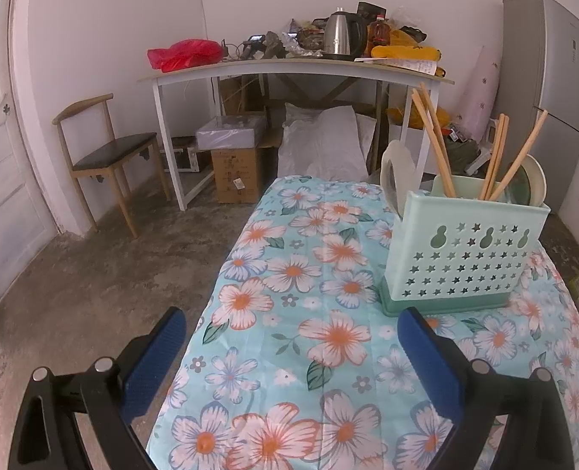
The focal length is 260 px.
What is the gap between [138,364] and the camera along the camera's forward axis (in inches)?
2.59

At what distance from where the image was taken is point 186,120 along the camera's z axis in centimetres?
182.7

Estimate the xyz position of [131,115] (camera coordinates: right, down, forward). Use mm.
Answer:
(-1001, -768, 1326)

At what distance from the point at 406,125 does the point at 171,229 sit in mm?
1291

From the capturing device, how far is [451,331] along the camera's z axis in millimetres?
224

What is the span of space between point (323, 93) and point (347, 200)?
1.520 m

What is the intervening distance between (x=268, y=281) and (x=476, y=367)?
0.805ft

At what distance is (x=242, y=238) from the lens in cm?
36.5

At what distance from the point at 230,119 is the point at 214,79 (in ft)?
1.351

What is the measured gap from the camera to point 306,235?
357mm

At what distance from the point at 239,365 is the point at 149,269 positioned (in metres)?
0.930

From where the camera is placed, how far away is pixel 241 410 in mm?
178

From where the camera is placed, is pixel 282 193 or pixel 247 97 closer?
pixel 282 193

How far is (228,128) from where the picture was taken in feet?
3.653

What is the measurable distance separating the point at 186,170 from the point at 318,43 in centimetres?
116.7

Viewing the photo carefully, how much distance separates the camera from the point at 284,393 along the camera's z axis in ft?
0.622

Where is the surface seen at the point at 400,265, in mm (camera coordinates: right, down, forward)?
(105, 29, 232)

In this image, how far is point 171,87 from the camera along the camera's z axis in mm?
1564

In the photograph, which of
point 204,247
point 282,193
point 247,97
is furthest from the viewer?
point 247,97

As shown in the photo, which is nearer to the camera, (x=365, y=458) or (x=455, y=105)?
(x=365, y=458)

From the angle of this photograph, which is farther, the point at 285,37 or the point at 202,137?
the point at 202,137

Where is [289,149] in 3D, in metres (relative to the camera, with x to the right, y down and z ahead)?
(-0.001, -0.426, 1.258)

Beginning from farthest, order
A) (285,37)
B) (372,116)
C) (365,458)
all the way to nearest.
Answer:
1. (372,116)
2. (285,37)
3. (365,458)
